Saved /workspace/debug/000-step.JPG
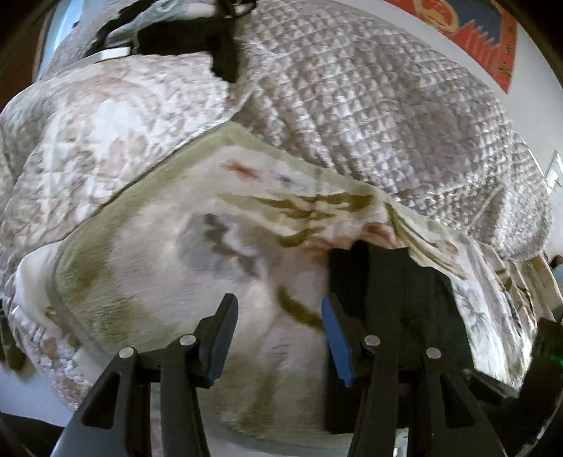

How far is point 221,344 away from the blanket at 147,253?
They're about 12.7 cm apart.
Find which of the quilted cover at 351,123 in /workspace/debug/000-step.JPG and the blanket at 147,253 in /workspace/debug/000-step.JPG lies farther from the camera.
The farther one is the quilted cover.
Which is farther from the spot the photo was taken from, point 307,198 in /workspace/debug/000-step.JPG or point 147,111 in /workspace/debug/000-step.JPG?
I'd go with point 307,198 in /workspace/debug/000-step.JPG.
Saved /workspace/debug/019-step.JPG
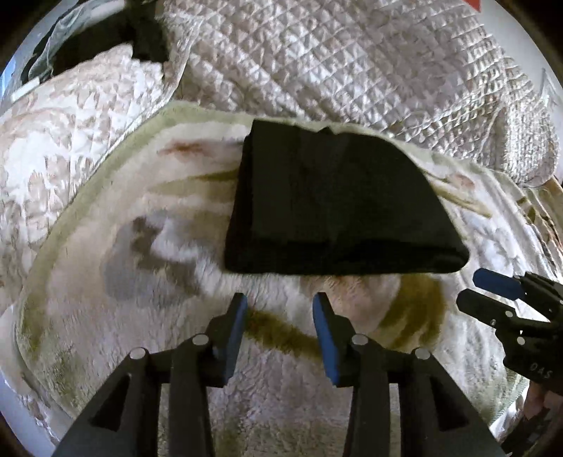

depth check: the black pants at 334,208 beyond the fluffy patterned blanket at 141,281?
Yes
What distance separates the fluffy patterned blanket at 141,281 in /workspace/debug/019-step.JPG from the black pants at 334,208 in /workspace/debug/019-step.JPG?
Roughly 14.8 cm in a straight line.
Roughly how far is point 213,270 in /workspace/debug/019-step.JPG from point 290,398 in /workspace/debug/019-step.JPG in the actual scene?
Roughly 9.5 cm.
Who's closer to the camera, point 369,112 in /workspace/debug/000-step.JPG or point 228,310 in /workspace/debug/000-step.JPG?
That's point 228,310 in /workspace/debug/000-step.JPG.
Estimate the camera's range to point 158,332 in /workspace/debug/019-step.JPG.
I'd say 10.4 cm.
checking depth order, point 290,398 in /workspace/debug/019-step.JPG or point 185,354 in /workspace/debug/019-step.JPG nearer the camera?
It's point 185,354 in /workspace/debug/019-step.JPG.
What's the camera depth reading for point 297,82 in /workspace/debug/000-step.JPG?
Its depth is about 39.1 cm.
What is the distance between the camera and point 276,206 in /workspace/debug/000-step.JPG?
I'd say 28.9 cm.
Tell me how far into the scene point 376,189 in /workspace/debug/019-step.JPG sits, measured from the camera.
It's roughly 17.2 cm from the lens.
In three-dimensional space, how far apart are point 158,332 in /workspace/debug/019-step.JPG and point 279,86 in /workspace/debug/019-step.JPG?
It comes to 42.3 cm.
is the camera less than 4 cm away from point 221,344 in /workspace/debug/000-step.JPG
No
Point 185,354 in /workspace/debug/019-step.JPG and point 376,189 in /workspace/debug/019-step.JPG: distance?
roughly 18.2 cm
